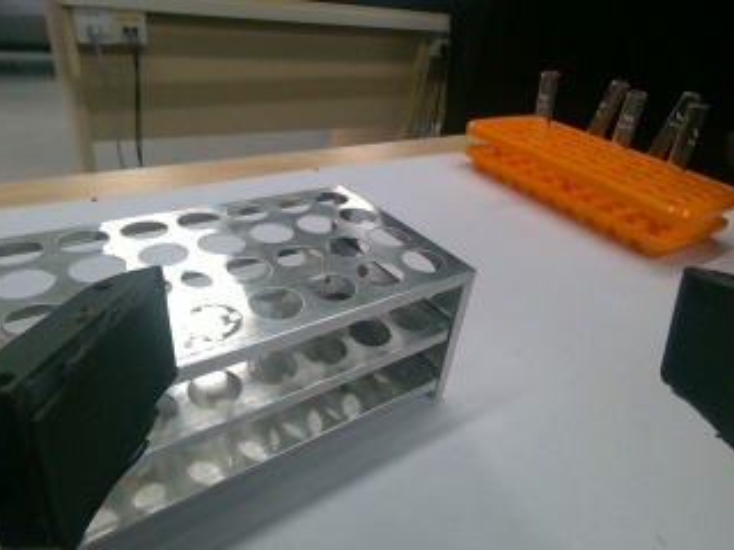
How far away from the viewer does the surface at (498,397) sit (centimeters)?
25 cm
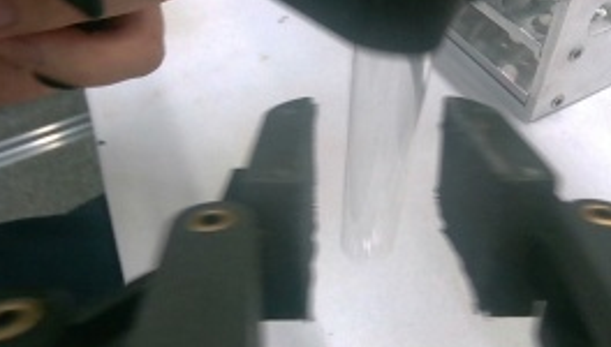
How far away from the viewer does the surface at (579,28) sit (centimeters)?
21 cm
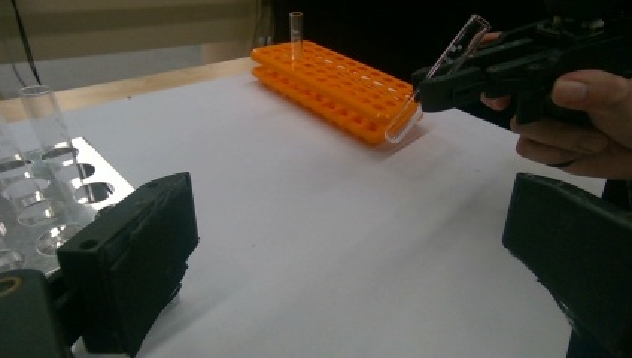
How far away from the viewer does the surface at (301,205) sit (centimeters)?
30 cm
